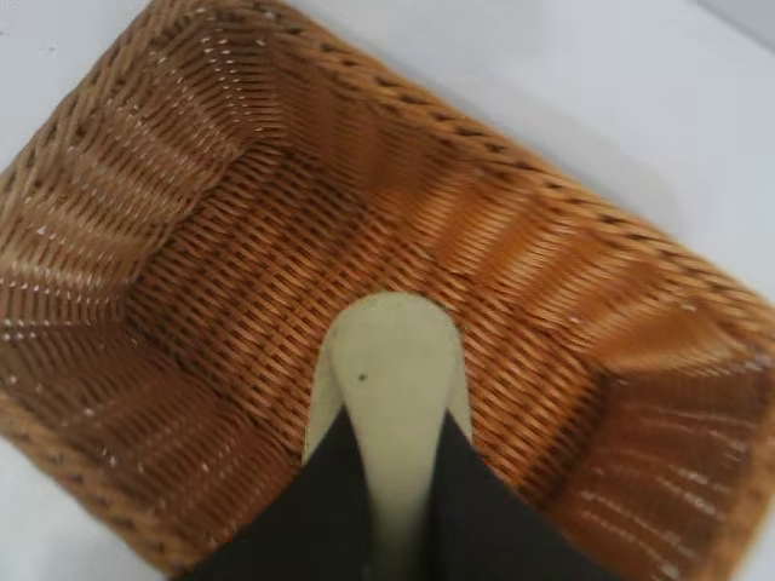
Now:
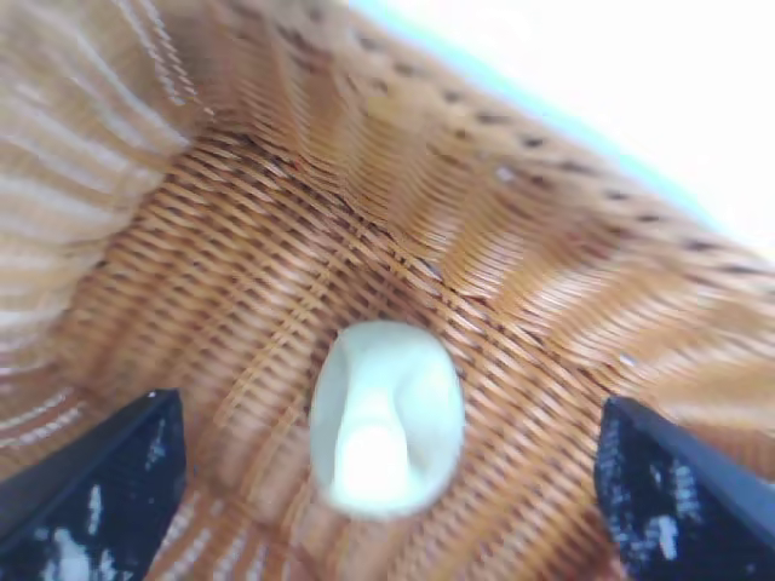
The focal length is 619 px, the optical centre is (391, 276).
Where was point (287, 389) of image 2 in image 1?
[313, 343]
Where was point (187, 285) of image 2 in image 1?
[236, 261]
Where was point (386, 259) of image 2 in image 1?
[392, 244]
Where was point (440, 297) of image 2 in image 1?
[433, 273]
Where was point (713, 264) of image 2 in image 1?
[626, 233]
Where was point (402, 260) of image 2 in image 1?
[404, 246]
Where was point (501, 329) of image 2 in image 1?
[482, 300]
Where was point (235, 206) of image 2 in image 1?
[275, 200]
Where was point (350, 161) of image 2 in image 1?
[367, 164]
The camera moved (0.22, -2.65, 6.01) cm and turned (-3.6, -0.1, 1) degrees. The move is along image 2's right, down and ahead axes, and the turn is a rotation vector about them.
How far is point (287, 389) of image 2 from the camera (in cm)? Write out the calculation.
Match in image 1: (313, 343)
Lens distortion: small
Corrected for the turn = (313, 343) rotated by (3.6, 0.1, -1) degrees = (315, 305)
Disparity in y = 305 - 389 = -84 px
Pixels from centre = 305 - 276 = 29 px
Depth = (focal length * move down - pixels from centre * move ahead) / disparity = (619 * (-2.65) - 29 * 6.01) / (-84) = (-1640.35 - 174.29) / (-84) = -1814.64 / (-84) = 21.6 cm
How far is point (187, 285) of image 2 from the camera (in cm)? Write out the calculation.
Match in image 1: (236, 261)
Lens distortion: small
Corrected for the turn = (236, 261) rotated by (3.6, 0.1, -1) degrees = (236, 225)
Disparity in y = 225 - 285 = -60 px
Pixels from centre = 225 - 276 = -51 px
Depth = (focal length * move down - pixels from centre * move ahead) / disparity = (619 * (-2.65) - (-51) * 6.01) / (-60) = (-1640.35 - (-306.51)) / (-60) = -1333.84 / (-60) = 22.2 cm
